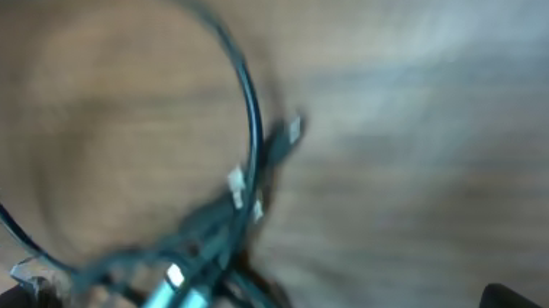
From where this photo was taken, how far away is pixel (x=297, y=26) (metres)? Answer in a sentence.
The distance from the camera to pixel (x=297, y=26) is 0.181 metres.
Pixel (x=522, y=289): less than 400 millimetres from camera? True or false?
true
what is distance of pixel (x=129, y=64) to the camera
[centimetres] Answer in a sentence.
Pixel (x=129, y=64) sits 21.3 centimetres from the camera.
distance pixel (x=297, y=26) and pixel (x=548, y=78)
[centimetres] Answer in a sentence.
Between pixel (x=297, y=26) and pixel (x=548, y=78), the distance is 8.9 centimetres.
